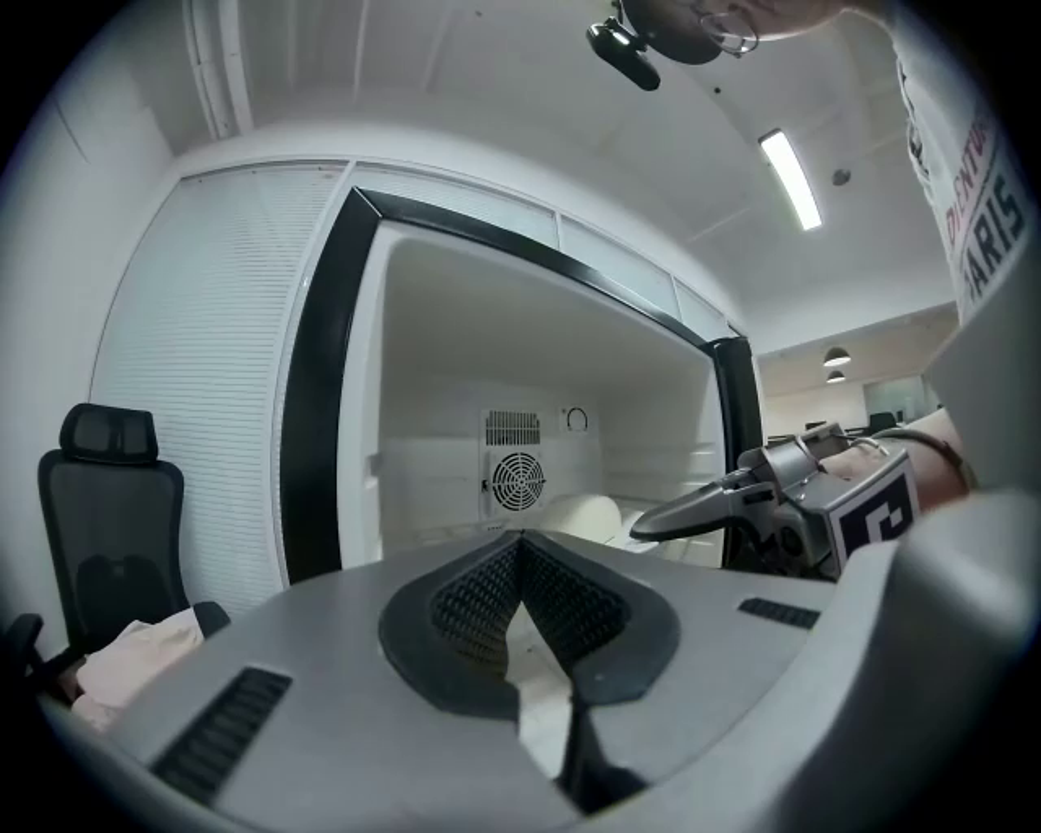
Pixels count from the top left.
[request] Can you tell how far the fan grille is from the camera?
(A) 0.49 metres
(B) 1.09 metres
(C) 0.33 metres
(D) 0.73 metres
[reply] C
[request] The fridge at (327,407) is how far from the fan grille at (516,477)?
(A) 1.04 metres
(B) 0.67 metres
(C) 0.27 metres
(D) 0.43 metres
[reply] C
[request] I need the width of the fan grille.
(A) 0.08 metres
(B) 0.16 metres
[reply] A
